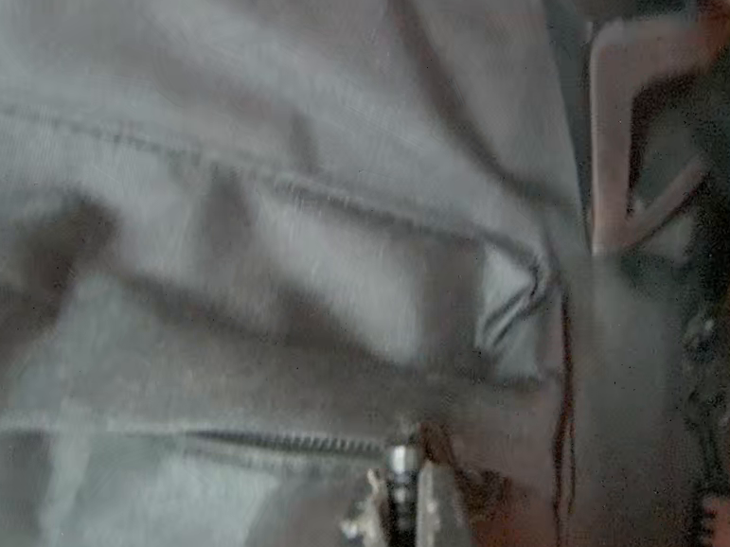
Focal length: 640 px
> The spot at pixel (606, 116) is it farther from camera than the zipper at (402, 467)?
yes
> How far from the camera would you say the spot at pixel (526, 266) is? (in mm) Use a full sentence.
The estimated depth of the spot at pixel (526, 266) from the camera is 155 mm.
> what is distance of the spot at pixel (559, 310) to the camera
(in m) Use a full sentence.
Along the camera's viewing axis, the spot at pixel (559, 310) is 0.159 m out.
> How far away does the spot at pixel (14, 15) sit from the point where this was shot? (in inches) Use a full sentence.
Along the camera's viewing axis, the spot at pixel (14, 15) is 4.4 in out.
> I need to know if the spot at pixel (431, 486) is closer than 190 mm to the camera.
yes
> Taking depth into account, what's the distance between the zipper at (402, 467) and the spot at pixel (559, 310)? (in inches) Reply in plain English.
Straight-line distance, the zipper at (402, 467) to the spot at pixel (559, 310): 2.9 in.
